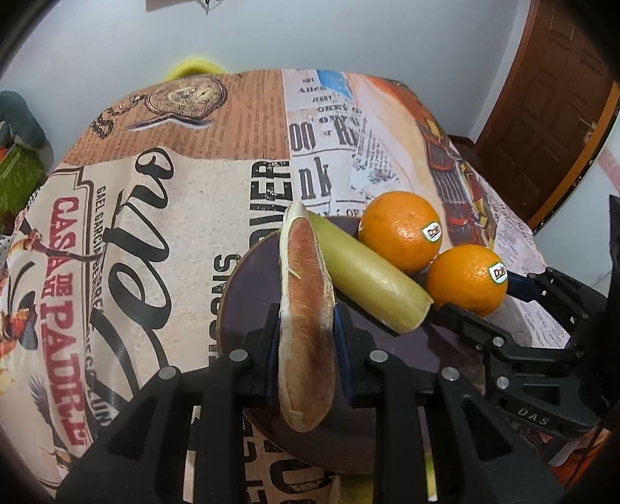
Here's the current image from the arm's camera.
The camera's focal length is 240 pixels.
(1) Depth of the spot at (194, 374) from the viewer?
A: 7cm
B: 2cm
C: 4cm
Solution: A
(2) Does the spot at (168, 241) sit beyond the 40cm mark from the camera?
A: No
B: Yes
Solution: A
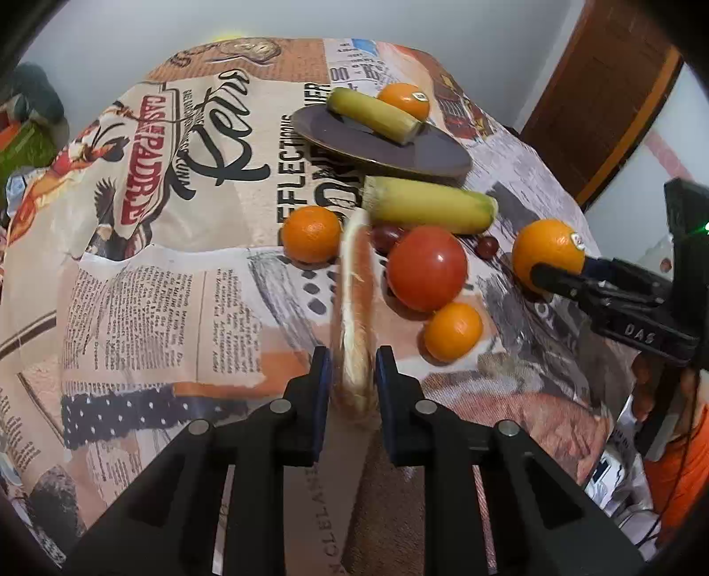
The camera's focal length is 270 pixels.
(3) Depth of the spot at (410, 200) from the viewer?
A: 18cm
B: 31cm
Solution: A
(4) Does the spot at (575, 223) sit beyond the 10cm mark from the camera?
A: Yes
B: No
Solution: A
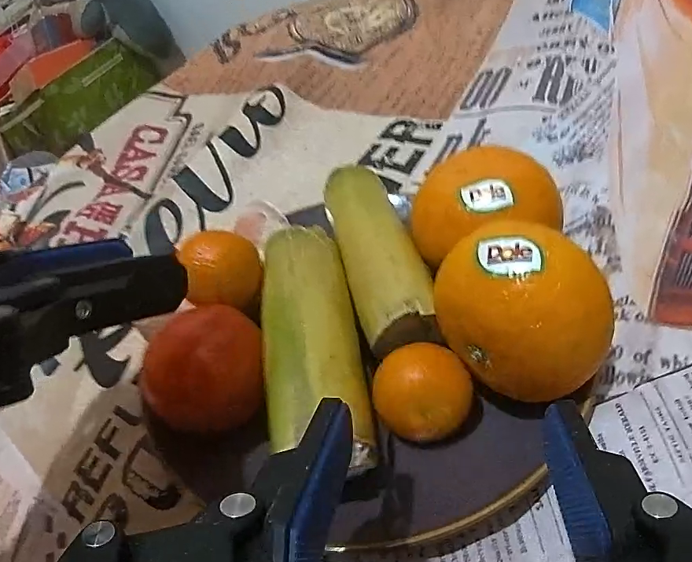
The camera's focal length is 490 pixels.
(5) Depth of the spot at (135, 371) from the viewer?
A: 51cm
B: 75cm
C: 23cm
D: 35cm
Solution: C
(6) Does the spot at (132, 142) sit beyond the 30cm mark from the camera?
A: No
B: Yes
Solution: B
